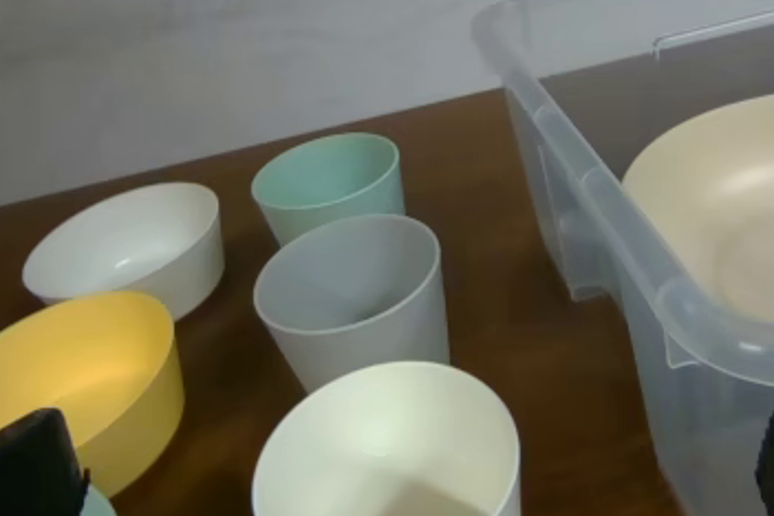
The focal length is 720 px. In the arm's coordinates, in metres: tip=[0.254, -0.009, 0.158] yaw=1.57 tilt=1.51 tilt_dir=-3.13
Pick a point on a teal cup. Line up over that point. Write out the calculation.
Teal cup: at (329, 179)
Spot straight below the gripper: below the image
Offset right in the image ≈ -0.078 m
Offset up in the image ≈ 0.284 m
Image right, in the arm's axes = (cos(yaw), sin(yaw)) = (cos(1.57), sin(1.57)) = (0.001, 1.000)
Image up, in the arm's axes = (-sin(yaw), cos(yaw)) = (-1.000, 0.001)
Move = offset right · image right + offset up · image up = -0.078 · (0.001, 1.000) + 0.284 · (-1.000, 0.001) = (-0.284, -0.078) m
Goal = tip + move = (0.254, -0.009) + (-0.284, -0.078) = (-0.030, -0.087) m
Length of the move = √((-0.284)² + (-0.078)²) = 0.295 m
Lined up to begin with (within 0.02 m)? 0.295 ≥ 0.02, so no
